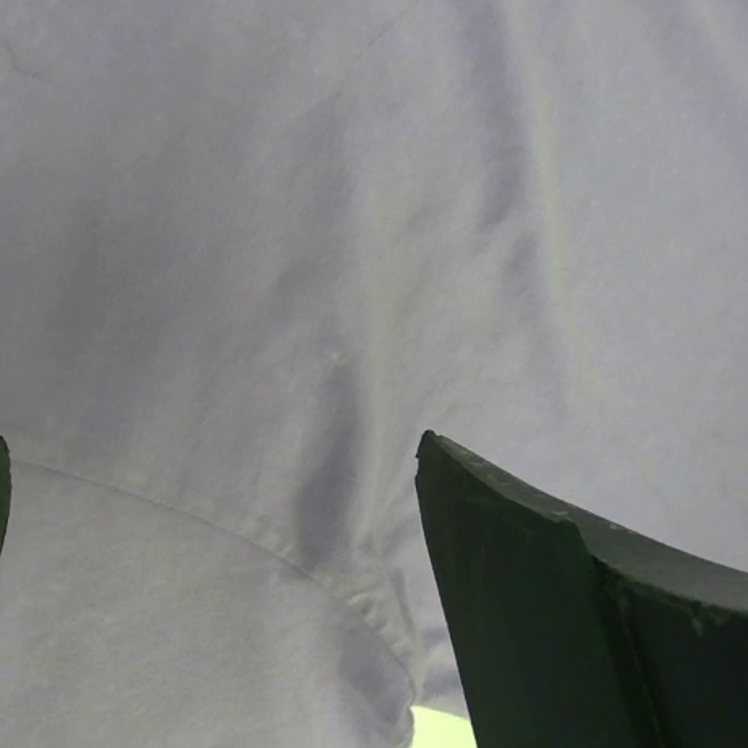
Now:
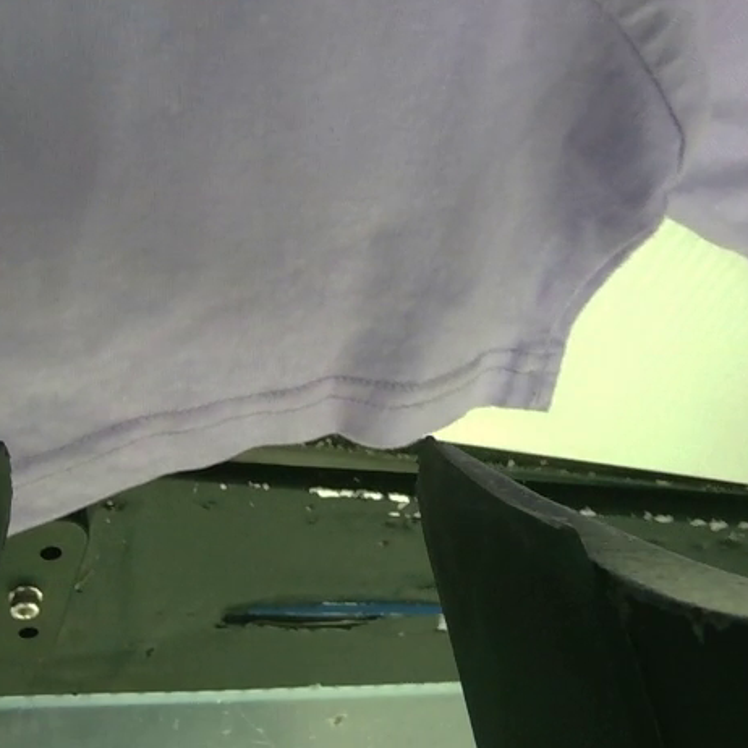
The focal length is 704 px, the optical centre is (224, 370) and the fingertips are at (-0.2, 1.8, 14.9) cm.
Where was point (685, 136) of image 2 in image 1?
[409, 672]
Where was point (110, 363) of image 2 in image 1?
out of view
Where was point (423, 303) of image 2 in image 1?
out of view
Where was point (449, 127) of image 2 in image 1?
[246, 676]
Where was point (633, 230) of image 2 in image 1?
[398, 740]
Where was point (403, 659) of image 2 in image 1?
out of view
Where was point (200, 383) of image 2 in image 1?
out of view
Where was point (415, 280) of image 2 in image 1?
out of view
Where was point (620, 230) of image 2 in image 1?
[390, 740]
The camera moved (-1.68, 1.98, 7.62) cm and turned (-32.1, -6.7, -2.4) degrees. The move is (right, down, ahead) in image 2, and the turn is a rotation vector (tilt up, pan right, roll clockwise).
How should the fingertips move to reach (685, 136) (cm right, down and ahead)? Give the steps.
Match in image 1: (409, 672)
Lens distortion: small
Corrected for the turn = (409, 672) rotated by (32.1, 6.7, 2.4) degrees = (480, 272)
Disparity in x = 480 - 685 = -205 px
Pixels from centre = 480 - 224 = 256 px
Depth = (focal length * move right - pixels from centre * move ahead) / disparity = (704 * (-1.68) - 256 * 7.62) / (-205) = (-1182.72 - 1950.72) / (-205) = -3133.44 / (-205) = 15.3 cm
Right of the camera ≈ 10.2 cm
Down from the camera ≈ -5.2 cm
Offset = (right, down, depth) - fingertips = (10.2, -5.2, 15.3) - (-0.2, 1.8, 14.9) = (10.4, -7.0, 0.4) cm
Would closing now pinch that exact spot? no
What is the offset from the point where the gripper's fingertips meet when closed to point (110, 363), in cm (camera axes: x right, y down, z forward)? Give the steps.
Match in image 1: out of view, so can't triangulate
Depth ≈ 17.6 cm
Right of the camera = (x - centre x) * depth / focal length = (110 - 224) * 17.6 / 704 = -2.9 cm
Down from the camera = (y - centre y) * depth / focal length = (363 - 370) * 17.6 / 704 = -0.2 cm
Offset = (right, down, depth) - fingertips = (-2.9, -0.2, 17.6) - (-0.2, 1.8, 14.9) = (-2.7, -2.0, 2.7) cm
Would closing now pinch that exact spot? no
